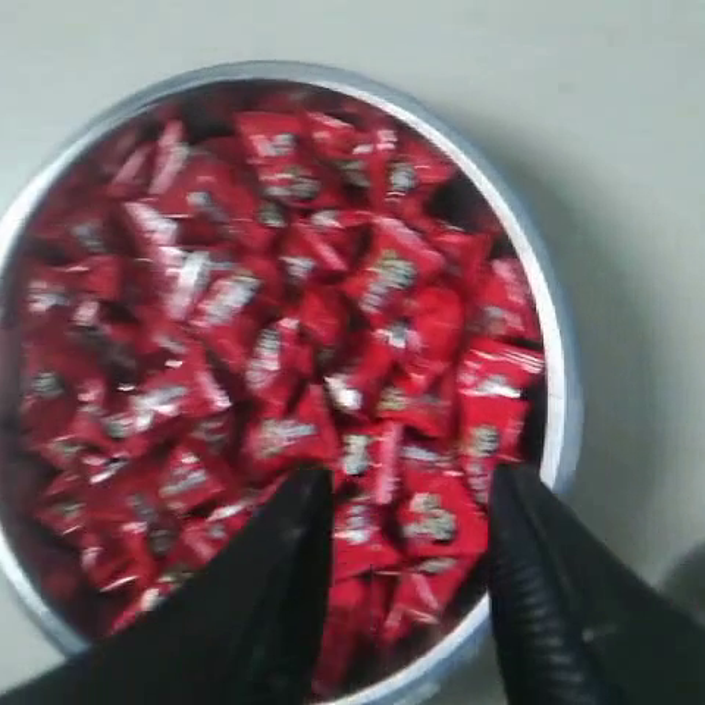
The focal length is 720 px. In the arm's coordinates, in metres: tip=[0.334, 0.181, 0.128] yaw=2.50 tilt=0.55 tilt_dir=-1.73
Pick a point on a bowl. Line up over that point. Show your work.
Bowl: pixel (0, 476)
Going straight down, the gripper lands at: (514, 461)
Offset right in the image ≈ -0.189 m
Offset up in the image ≈ -0.009 m
Image right, in the arm's axes = (cos(yaw), sin(yaw)) = (cos(2.50), sin(2.50)) = (-0.801, 0.598)
Image up, in the arm's axes = (-sin(yaw), cos(yaw)) = (-0.598, -0.801)
Move = offset right · image right + offset up · image up = -0.189 · (-0.801, 0.598) + (-0.009) · (-0.598, -0.801) = (0.157, -0.106) m
New position = tip + move = (0.334, 0.181) + (0.157, -0.106) = (0.491, 0.075) m
Distance to move = √(0.157² + (-0.106)²) = 0.189 m
Already lined up (within 0.02 m)? 0.189 ≥ 0.02, so no
